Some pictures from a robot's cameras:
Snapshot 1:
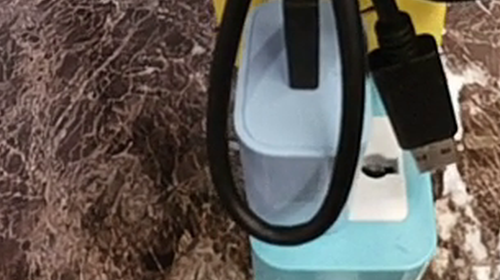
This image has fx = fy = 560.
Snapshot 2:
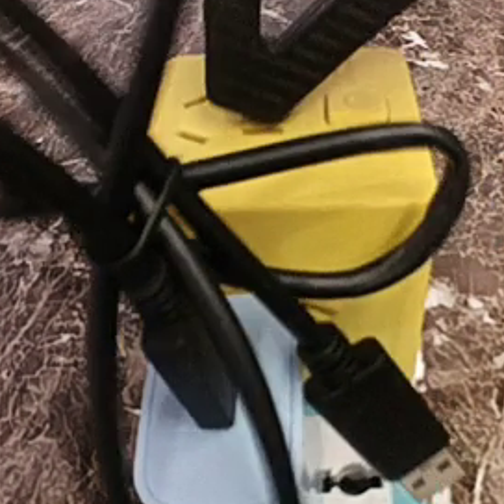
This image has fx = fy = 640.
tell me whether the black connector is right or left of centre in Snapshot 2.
right
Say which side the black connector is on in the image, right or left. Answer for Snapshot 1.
right
